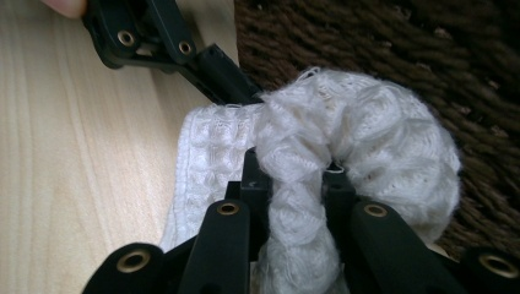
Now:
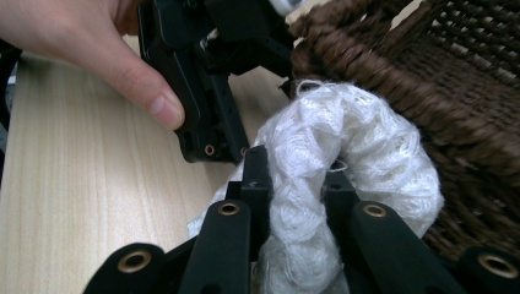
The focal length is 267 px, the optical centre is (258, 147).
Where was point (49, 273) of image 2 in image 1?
out of view
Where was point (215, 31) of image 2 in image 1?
out of view
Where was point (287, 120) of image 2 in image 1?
moved
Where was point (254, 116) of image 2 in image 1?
[218, 31]
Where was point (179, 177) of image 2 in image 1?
[124, 105]
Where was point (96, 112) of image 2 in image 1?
[16, 37]
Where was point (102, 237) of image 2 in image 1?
[25, 181]
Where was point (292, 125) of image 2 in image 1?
moved
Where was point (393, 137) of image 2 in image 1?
moved
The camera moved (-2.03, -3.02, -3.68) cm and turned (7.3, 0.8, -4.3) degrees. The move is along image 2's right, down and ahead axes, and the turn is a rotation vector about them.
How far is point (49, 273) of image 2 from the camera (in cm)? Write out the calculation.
Same point in image 1: out of view, so can't triangulate
Estimated depth ≈ 14.5 cm
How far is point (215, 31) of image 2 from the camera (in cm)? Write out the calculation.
Same point in image 1: out of view, so can't triangulate
Estimated depth ≈ 13.1 cm
